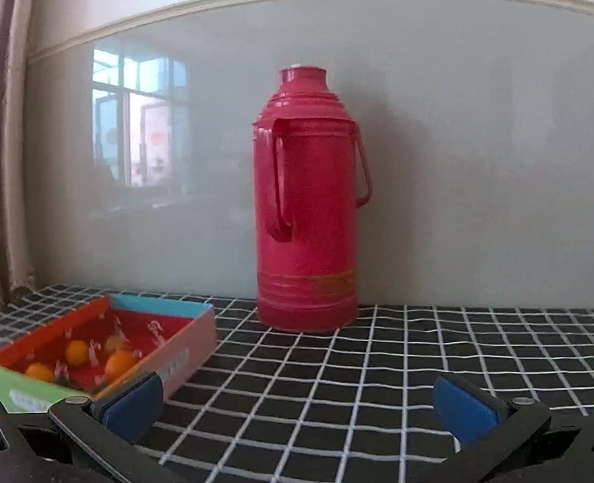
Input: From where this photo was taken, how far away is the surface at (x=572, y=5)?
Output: approximately 50.5 cm
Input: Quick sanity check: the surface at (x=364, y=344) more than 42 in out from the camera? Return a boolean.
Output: false
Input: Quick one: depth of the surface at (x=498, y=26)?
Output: approximately 54.8 cm
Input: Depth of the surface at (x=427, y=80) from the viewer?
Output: approximately 59.1 cm
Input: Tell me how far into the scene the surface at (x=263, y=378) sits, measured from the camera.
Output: approximately 41.3 cm
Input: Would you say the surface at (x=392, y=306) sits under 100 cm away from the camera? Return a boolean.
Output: true
